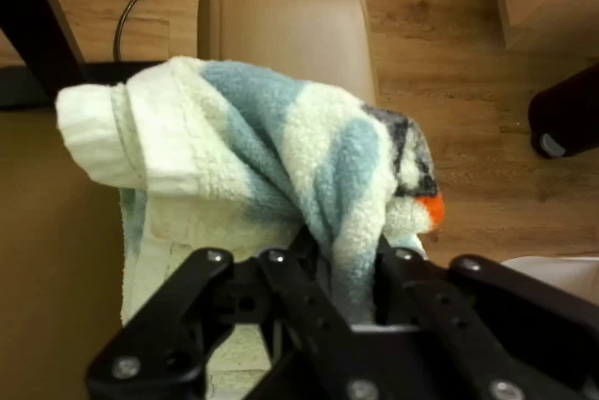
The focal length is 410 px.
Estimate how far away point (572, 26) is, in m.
1.08
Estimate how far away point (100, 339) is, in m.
0.38
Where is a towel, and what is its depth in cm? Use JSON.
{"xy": [250, 145], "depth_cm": 15.1}
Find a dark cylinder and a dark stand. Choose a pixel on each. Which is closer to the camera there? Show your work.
Dark cylinder: pixel (575, 111), depth ~ 102.4 cm
Dark stand: pixel (35, 50), depth ~ 63.2 cm
Depths: 63.2 < 102.4
Answer: dark stand
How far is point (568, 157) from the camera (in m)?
1.15
